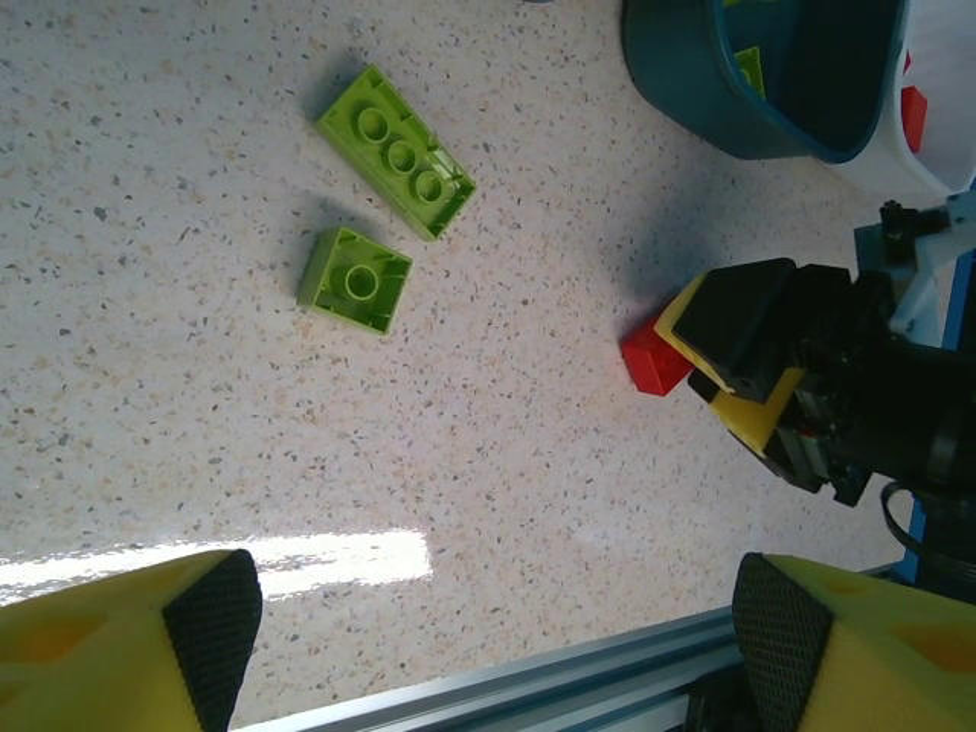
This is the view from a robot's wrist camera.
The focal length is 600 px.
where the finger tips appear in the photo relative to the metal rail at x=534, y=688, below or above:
above
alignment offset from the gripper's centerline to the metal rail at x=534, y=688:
right 0.022 metres, down 0.243 metres
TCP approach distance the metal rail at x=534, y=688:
0.148 metres
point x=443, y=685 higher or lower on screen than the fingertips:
lower
